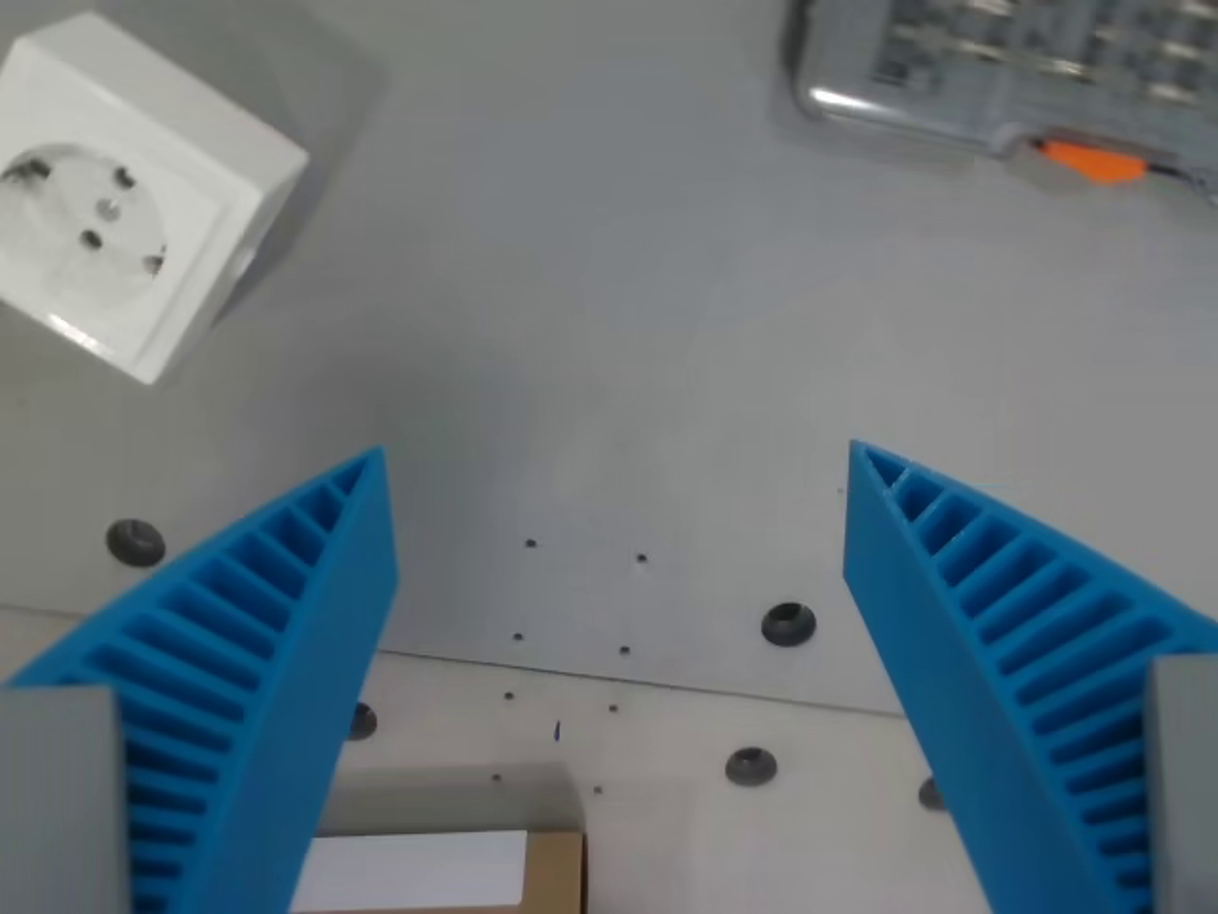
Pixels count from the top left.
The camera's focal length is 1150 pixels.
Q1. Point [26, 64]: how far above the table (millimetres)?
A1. about 45 millimetres

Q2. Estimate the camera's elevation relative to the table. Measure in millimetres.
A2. about 317 millimetres

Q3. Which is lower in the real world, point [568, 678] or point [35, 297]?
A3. point [568, 678]

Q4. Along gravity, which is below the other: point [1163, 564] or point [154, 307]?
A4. point [1163, 564]

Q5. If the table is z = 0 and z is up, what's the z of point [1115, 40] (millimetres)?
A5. about 16 millimetres

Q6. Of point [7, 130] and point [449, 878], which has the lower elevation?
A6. point [449, 878]

